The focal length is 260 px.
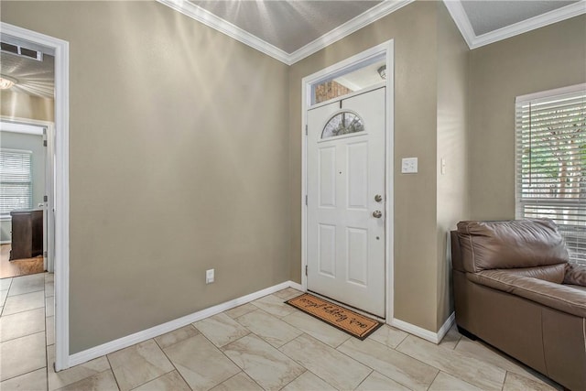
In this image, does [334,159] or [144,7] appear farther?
[334,159]

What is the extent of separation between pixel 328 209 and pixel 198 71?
181 centimetres

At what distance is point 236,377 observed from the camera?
5.38ft

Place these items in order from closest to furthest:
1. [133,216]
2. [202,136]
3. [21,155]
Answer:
1. [133,216]
2. [202,136]
3. [21,155]

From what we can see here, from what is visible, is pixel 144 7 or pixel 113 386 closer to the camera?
pixel 113 386

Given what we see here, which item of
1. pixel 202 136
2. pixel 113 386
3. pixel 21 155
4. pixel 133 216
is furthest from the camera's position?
pixel 21 155

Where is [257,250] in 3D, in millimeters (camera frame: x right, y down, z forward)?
(-384, 598, 2832)

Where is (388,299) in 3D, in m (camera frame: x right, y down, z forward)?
(0.84, 0.91, 2.28)

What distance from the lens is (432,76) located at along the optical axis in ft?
6.63

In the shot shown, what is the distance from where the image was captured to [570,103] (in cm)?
224

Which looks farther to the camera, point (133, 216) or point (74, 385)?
point (133, 216)

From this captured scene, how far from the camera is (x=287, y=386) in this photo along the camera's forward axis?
61.6 inches

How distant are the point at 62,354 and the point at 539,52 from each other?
4.44 metres

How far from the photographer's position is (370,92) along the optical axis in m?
2.38

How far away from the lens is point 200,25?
7.66 feet

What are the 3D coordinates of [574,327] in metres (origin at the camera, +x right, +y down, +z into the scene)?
(1.54, 0.72, 1.42)

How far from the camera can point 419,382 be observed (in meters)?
1.59

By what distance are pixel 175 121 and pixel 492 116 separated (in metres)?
3.00

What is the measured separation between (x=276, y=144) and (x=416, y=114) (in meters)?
1.48

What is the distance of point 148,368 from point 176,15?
106 inches

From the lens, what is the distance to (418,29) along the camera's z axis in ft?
6.77

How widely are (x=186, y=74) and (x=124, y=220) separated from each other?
1.31 metres

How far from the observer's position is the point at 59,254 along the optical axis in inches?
66.4
